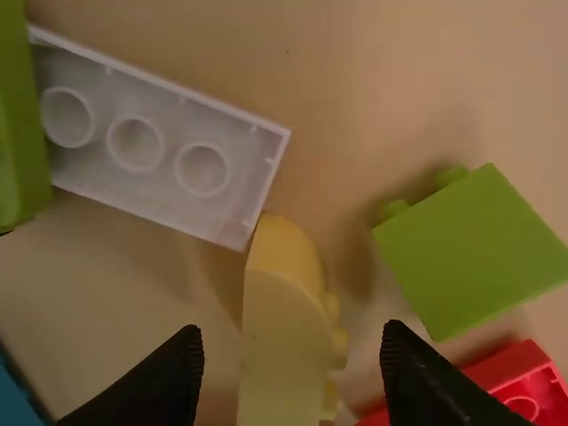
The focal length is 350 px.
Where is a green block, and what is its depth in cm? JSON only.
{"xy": [479, 252], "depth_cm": 7.7}
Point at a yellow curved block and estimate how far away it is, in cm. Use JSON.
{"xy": [285, 354], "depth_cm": 7.5}
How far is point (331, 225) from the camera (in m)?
0.099
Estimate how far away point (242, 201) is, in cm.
8.4
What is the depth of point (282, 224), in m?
0.094
